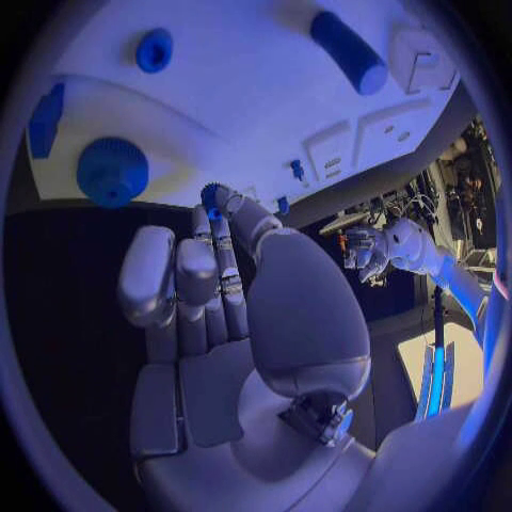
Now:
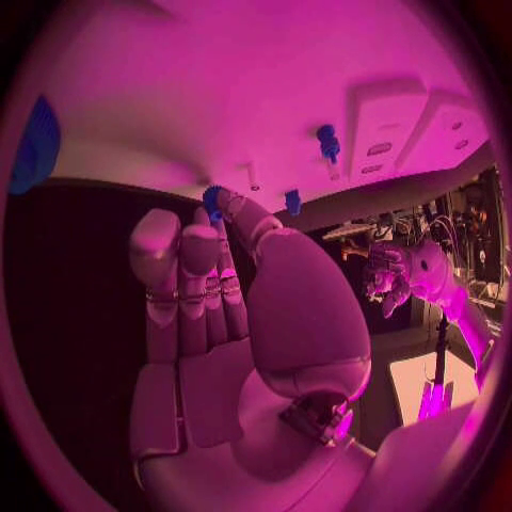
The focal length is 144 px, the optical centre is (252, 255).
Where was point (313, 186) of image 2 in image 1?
[295, 192]
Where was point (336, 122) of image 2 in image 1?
[300, 157]
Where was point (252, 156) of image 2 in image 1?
[253, 183]
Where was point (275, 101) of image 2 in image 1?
[265, 158]
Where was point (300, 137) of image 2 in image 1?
[280, 169]
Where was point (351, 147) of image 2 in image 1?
[313, 167]
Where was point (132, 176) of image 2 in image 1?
[181, 200]
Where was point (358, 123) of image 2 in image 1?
[312, 156]
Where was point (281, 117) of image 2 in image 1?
[268, 163]
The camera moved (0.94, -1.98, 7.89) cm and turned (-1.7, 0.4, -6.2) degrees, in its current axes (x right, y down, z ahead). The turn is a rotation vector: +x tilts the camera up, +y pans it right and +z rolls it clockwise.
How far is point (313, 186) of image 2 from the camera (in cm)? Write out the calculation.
Same point in image 1: (295, 192)
Lens distortion: too large to triangulate
Depth by eye: about 17.1 cm
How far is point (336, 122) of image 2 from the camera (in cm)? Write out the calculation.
Same point in image 1: (300, 157)
Lens distortion: too large to triangulate
Depth by eye: about 7.1 cm
